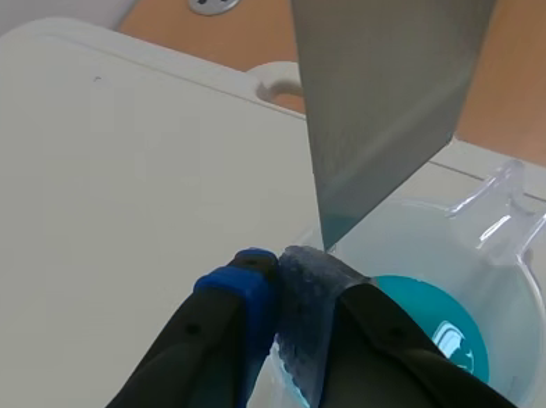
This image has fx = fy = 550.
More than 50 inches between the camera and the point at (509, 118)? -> Nope.
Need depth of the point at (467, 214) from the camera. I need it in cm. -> 21.3 centimeters.
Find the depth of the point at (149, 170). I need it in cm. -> The depth is 34.9 centimeters.
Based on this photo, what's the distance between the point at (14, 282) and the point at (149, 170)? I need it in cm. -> My estimate is 10.9 centimeters.
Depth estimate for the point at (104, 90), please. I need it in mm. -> Roughly 389 millimeters from the viewpoint.
